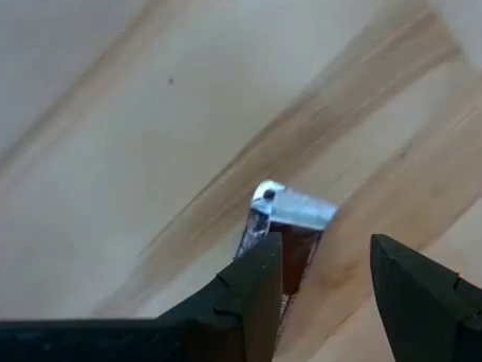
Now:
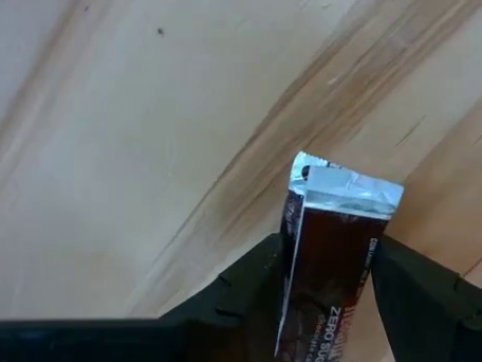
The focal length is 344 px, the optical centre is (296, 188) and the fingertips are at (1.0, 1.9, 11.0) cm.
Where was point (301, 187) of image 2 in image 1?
[265, 207]
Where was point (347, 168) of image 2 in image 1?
[300, 193]
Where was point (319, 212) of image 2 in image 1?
[281, 225]
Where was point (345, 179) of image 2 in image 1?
[296, 201]
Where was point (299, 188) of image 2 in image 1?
[263, 208]
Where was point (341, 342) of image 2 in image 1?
[285, 328]
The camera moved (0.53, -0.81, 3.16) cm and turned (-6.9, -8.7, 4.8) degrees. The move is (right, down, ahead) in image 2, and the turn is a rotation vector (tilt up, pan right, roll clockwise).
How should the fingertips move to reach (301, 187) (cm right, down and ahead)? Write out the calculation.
In image 1: (265, 207)
Lens distortion: small
Without the rotation = (265, 207) rotated by (6.9, 8.7, -4.8) degrees = (317, 166)
Shift in y = 166 − 187 = -21 px
Pixels from centre = 166 − 188 = -22 px
Depth = (focal length × move down − pixels from centre × move ahead) / shift = (344 × (-0.81) − (-22) × 3.16) / (-21) = (-278.64 − (-69.52)) / (-21) = -209.12 / (-21) = 10.0 cm
Right of the camera = (x − centre x) × depth / focal length = (301 − 296) × 10.0 / 344 = 0.1 cm
Down from the camera = (y − centre y) × depth / focal length = (187 − 188) × 10.0 / 344 = 0.0 cm
From the fingertips = (right, down, depth) − fingertips = (0.1, 0.0, 10.0) − (1.0, 1.9, 11.0) = (-0.9, -1.9, -1.0) cm
Would closing now pinch that exact spot? no
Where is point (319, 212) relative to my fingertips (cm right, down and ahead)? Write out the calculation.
In image 1: (281, 225)
Lens distortion: small
Without the rotation = (281, 225) rotated by (6.9, 8.7, -4.8) degrees = (335, 182)
Shift in y = 182 − 212 = -30 px
Pixels from centre = 182 − 188 = -6 px
Depth = (focal length × move down − pixels from centre × move ahead) / shift = (344 × (-0.81) − (-6) × 3.16) / (-30) = (-278.64 − (-18.96)) / (-30) = -259.68 / (-30) = 8.7 cm
Right of the camera = (x − centre x) × depth / focal length = (319 − 296) × 8.7 / 344 = 0.6 cm
Down from the camera = (y − centre y) × depth / focal length = (212 − 188) × 8.7 / 344 = 0.6 cm
From the fingertips = (right, down, depth) − fingertips = (0.6, 0.6, 8.7) − (1.0, 1.9, 11.0) = (-0.4, -1.3, -2.3) cm
Would closing now pinch that exact spot? no
